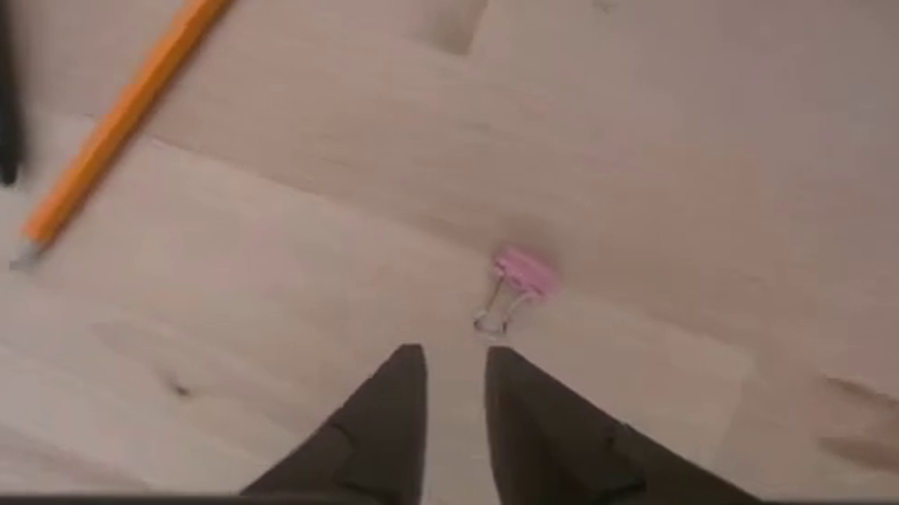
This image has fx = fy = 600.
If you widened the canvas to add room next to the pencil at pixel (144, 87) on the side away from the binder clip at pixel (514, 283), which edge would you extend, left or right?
left
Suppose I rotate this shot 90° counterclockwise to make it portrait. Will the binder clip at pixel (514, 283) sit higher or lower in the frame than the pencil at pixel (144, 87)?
higher
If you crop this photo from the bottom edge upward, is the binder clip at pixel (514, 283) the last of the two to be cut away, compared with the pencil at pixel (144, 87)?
no
